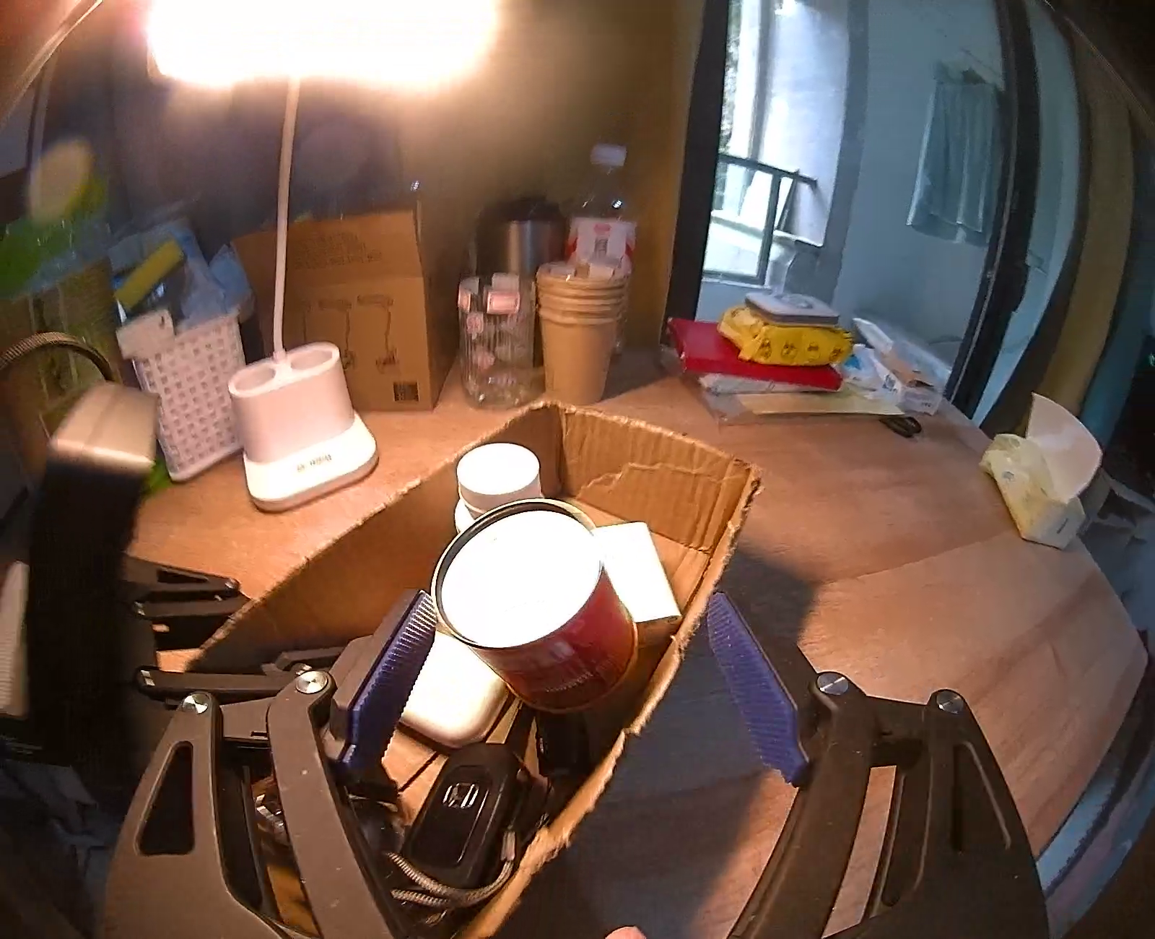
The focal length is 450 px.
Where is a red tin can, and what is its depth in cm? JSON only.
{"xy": [541, 607], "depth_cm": 12.2}
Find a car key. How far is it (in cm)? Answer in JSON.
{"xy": [461, 810], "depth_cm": 11.2}
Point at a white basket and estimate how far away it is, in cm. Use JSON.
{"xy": [190, 383], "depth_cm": 24.2}
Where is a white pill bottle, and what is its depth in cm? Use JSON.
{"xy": [497, 477], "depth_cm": 17.6}
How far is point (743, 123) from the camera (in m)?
1.872
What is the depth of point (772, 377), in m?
0.405
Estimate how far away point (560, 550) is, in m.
0.137
